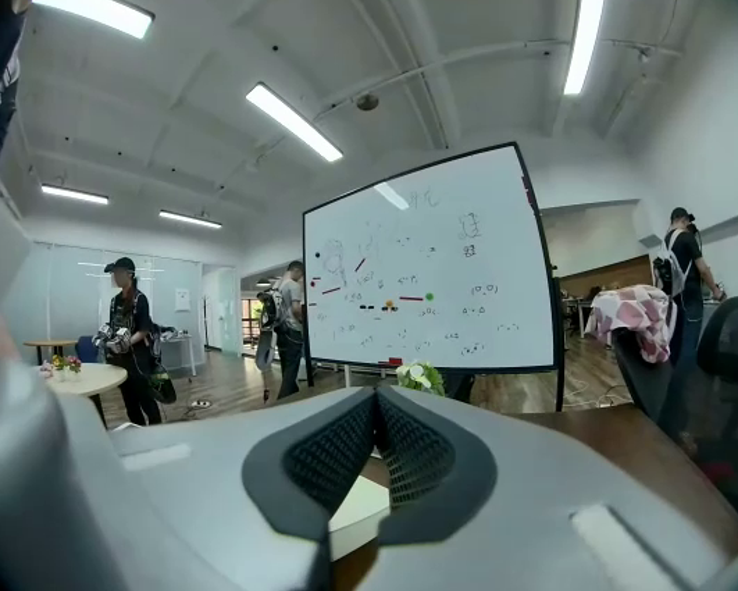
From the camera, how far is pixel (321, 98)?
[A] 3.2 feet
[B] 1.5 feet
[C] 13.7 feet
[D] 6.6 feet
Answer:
[D] 6.6 feet
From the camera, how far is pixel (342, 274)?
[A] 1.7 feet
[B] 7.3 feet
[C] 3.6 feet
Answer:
[C] 3.6 feet
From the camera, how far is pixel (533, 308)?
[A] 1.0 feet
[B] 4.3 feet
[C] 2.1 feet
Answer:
[C] 2.1 feet
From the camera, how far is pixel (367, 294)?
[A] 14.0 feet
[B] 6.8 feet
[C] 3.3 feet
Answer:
[C] 3.3 feet
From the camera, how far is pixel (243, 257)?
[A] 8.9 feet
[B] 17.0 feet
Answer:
[B] 17.0 feet
